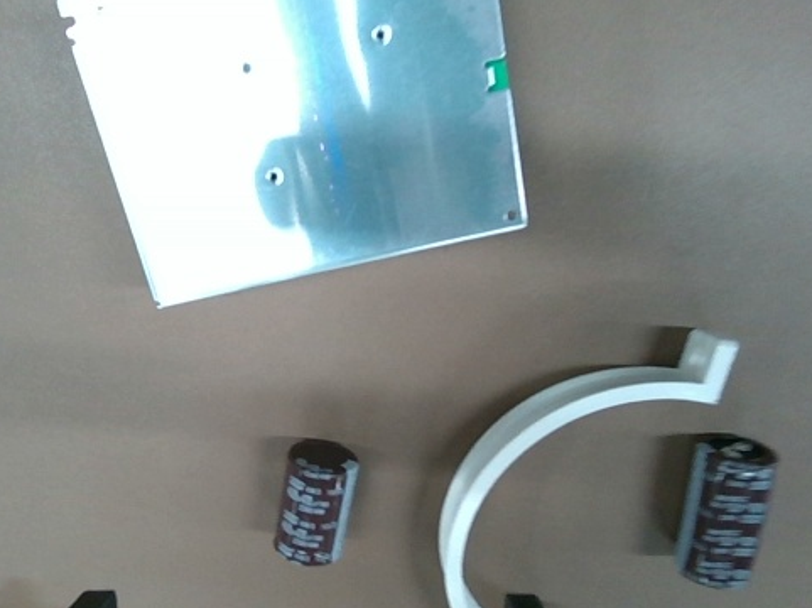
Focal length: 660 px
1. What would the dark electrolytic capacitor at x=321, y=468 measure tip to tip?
5.3 centimeters.
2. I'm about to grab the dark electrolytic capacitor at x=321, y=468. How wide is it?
2.8 centimeters.
